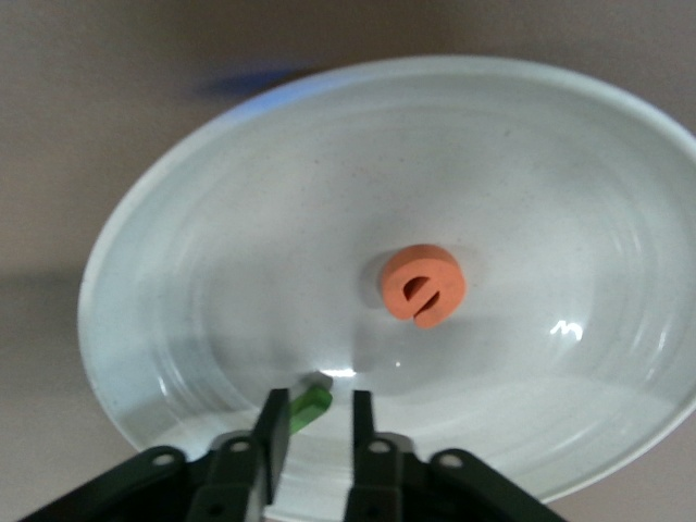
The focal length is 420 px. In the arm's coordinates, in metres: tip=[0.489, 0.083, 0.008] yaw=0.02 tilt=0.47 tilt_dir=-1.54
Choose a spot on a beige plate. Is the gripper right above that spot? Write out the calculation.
Beige plate: at (522, 163)
Where the gripper would land: (323, 415)
Gap right in the picture ≈ 0.058 m
Gap up in the picture ≈ 0.100 m
Picture right, in the arm's axes = (cos(yaw), sin(yaw)) = (cos(0.02), sin(0.02)) = (1.000, 0.020)
Picture up, in the arm's axes = (-sin(yaw), cos(yaw)) = (-0.020, 1.000)
Move = gap right × picture right + gap up × picture up = 0.058 × (1.000, 0.020) + 0.100 × (-0.020, 1.000) = (0.056, 0.101) m
Goal = tip + move = (0.489, 0.083) + (0.056, 0.101) = (0.545, 0.184) m
Distance to move = √(0.056² + 0.101²) = 0.115 m
Lined up (within 0.02 m)? 0.115 ≥ 0.02, so no
